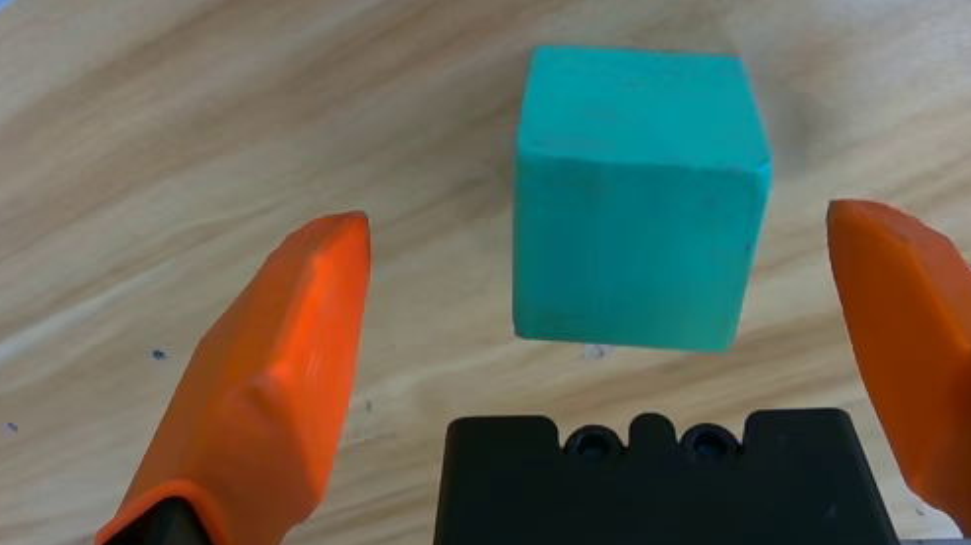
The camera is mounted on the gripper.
Compute the depth of the green cube at (635, 197) in camera coordinates. In metres, please. Format: JSON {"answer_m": 0.121}
What's the minimum gripper opening that fits around the green cube at (635, 197)? In metres, please. Format: JSON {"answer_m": 0.039}
What size is the green cube at (635, 197) along its longest edge? In metres, please. Format: JSON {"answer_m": 0.055}
